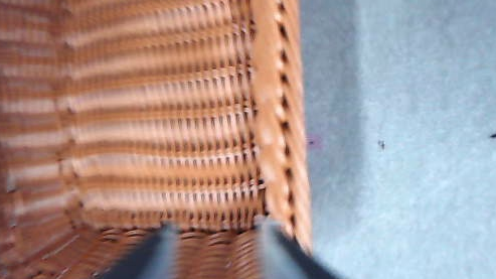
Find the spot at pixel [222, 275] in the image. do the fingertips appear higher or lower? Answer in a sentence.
In the image, the fingertips appear higher than the spot at pixel [222, 275].
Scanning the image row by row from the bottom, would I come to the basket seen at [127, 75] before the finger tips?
No.
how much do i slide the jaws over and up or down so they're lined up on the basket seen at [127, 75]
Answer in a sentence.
For a straight-on approach to the basket seen at [127, 75], shift the end effector 0.060 m left and 0.010 m up.
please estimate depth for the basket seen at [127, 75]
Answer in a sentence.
The range from the camera to the basket seen at [127, 75] is 0.283 m.
